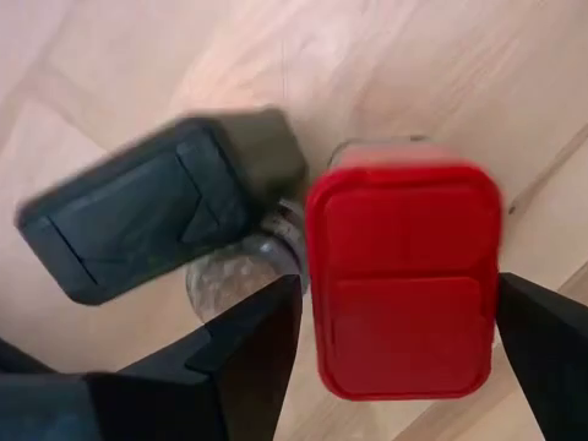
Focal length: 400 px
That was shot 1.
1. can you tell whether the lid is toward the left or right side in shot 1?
right
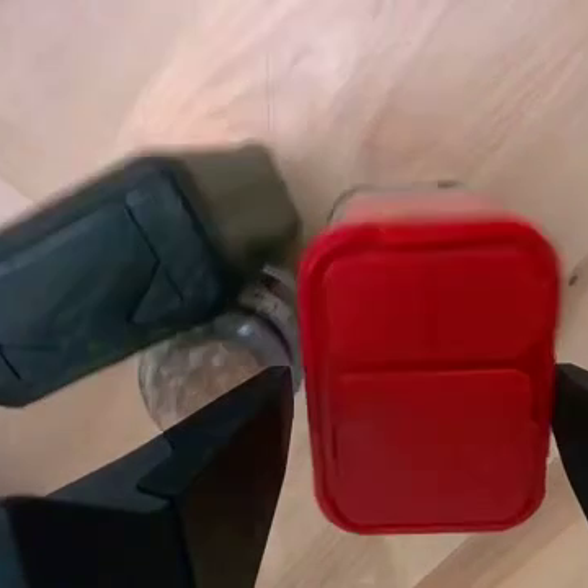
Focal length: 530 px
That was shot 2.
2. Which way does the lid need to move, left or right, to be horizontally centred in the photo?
left
